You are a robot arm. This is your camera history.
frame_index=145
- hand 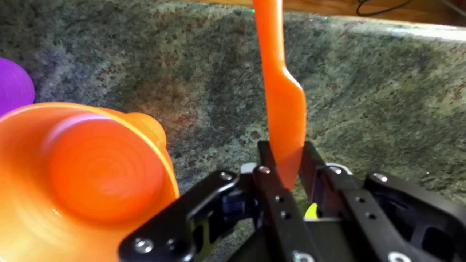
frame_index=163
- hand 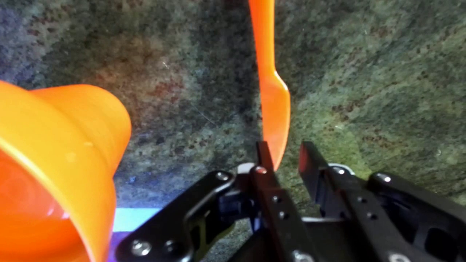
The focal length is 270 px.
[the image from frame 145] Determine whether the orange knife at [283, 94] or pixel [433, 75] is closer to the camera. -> orange knife at [283, 94]
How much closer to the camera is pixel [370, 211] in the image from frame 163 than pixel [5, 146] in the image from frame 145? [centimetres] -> 6.2
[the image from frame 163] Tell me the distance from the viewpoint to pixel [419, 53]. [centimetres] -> 19.2
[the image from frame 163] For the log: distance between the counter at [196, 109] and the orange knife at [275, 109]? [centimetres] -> 5.8
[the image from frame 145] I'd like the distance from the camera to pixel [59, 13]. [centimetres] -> 24.3
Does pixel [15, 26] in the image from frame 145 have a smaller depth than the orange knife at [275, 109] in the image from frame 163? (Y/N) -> N
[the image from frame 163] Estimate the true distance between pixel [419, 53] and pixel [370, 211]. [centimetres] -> 15.7
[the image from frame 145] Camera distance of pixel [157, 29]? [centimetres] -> 25.2
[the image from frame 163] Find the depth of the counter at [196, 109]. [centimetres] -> 19.9
